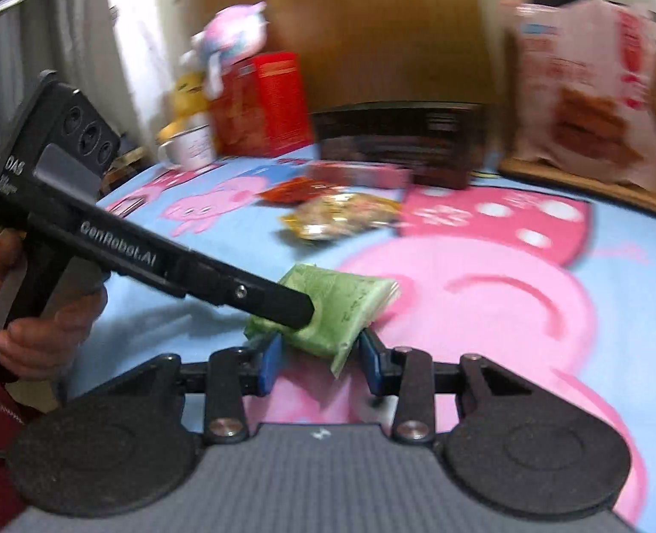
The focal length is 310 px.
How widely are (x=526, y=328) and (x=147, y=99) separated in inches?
41.68

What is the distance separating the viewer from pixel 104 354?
18.6 centimetres

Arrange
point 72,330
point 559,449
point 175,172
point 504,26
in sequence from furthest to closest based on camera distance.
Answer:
point 175,172, point 504,26, point 72,330, point 559,449

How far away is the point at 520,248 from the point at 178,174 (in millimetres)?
652

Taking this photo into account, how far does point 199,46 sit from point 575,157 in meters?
0.682

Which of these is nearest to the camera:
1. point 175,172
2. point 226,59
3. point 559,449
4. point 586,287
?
point 559,449

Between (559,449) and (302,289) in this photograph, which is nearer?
(559,449)

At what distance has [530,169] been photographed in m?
0.308

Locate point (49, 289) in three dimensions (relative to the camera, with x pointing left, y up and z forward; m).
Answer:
(0.139, -0.013, 0.113)

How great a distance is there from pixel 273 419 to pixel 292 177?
34.9cm

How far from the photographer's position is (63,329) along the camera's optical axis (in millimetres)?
119

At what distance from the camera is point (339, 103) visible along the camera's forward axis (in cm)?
56.1

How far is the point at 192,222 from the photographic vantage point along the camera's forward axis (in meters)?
0.357

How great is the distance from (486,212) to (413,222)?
0.070 meters

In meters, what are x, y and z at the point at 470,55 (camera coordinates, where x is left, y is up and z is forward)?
(-0.221, 0.319, 0.369)

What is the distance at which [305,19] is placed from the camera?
0.477m

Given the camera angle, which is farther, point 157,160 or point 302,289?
point 157,160

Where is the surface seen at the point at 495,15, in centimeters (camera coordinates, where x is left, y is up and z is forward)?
(-25.3, 36.8, 30.7)

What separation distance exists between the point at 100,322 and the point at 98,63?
1.085m

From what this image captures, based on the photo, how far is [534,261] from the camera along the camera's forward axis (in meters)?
0.187

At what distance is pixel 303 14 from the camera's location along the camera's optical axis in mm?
473

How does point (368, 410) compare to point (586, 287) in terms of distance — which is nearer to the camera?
point (368, 410)

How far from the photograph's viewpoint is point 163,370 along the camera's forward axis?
0.075 m
